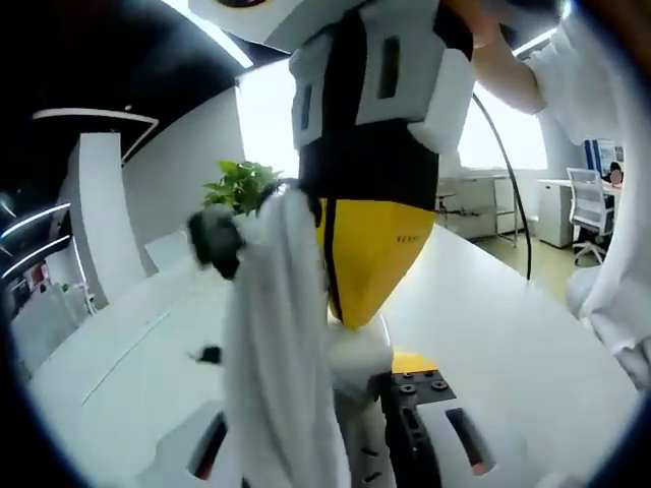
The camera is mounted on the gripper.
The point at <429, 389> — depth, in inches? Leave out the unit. 2.6
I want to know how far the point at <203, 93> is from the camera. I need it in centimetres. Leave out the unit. 172.2
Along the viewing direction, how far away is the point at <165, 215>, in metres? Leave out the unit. 2.241
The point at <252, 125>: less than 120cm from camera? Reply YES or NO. NO.
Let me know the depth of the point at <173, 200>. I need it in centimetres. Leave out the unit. 219.2
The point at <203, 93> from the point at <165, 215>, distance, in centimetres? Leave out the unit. 171.3
